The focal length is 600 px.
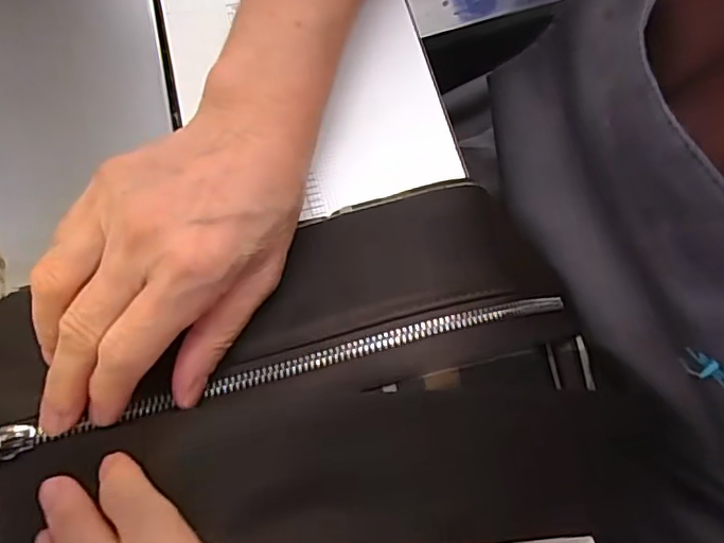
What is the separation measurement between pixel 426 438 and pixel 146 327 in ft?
0.341

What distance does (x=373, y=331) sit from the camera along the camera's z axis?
24.2cm

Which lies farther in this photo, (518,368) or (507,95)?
(507,95)

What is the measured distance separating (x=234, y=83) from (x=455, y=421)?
155mm

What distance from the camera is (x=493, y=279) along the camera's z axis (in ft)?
0.839

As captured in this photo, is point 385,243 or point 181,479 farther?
point 385,243

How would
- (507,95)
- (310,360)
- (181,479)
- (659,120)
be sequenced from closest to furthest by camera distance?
(659,120) < (181,479) < (310,360) < (507,95)

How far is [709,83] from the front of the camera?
0.628 ft

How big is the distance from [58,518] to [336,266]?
0.128 m

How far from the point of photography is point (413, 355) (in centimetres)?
24.0

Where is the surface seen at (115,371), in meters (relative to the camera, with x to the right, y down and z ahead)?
(-0.082, 0.032, 0.209)

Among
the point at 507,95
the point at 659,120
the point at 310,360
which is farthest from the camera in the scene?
the point at 507,95

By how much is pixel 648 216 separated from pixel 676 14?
0.069 metres

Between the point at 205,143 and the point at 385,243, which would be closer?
the point at 205,143

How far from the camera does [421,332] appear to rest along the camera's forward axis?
0.793 ft

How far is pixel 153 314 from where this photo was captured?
0.202 meters

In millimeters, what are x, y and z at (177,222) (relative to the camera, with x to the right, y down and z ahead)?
(-62, -18, 204)

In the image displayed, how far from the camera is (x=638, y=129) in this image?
187 mm

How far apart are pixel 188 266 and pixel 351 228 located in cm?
7.9

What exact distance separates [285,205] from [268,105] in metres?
0.041

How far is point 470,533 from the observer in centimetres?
22.0

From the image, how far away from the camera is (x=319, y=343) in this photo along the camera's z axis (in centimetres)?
24.4

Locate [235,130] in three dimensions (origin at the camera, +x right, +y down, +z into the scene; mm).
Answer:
(-49, -55, 229)
